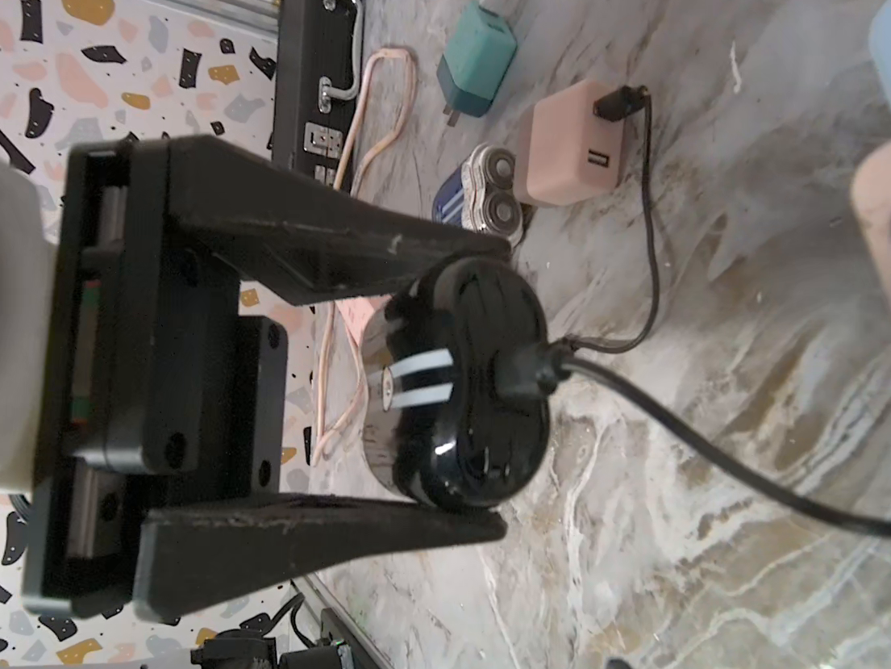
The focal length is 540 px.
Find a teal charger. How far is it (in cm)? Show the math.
Pixel: (476, 74)
Edges: (445, 48), (505, 75)
Apparent span = sqrt((505 - 445)^2 + (75 - 48)^2) = 66 px
True span: about 4.1 cm
Distance = focal length * true span / apparent span = 540 * 4.1 / 66 = 33.5 cm
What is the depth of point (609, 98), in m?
0.216
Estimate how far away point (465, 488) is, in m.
0.111
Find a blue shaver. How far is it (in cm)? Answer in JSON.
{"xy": [486, 193], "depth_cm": 28.4}
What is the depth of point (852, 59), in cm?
15.3
